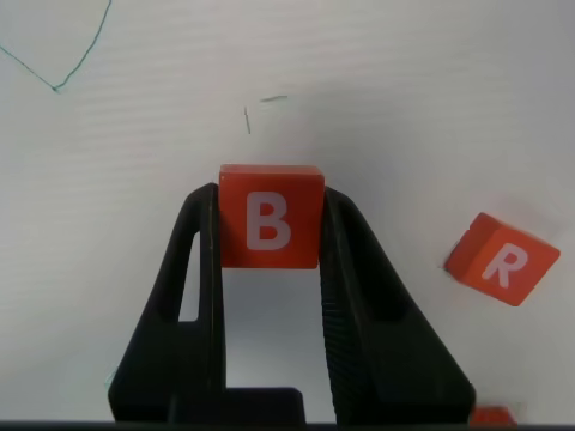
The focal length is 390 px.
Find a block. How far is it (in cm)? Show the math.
Pixel: (270, 193)
Edges: (221, 216), (321, 216)
Size in the image = 321 - 221 = 100 px
True size ~ 2.8 cm
Distance = focal length * true size / size in the image = 390 * 2.8 / 100 = 10.9 cm
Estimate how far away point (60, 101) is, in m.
0.161
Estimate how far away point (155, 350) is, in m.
0.071
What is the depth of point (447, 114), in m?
0.153
